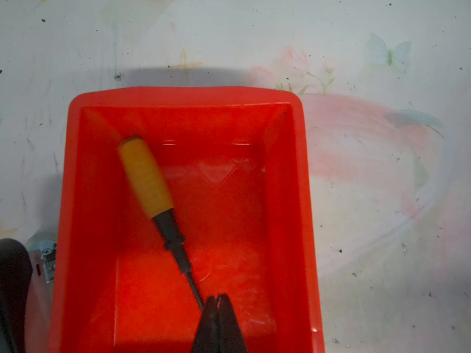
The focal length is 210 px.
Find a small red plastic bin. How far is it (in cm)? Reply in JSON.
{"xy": [225, 137], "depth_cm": 16.8}
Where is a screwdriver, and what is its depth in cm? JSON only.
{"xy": [145, 176], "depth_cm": 14.9}
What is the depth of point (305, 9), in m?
0.217
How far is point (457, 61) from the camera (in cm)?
21.6
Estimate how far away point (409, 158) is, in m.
0.194
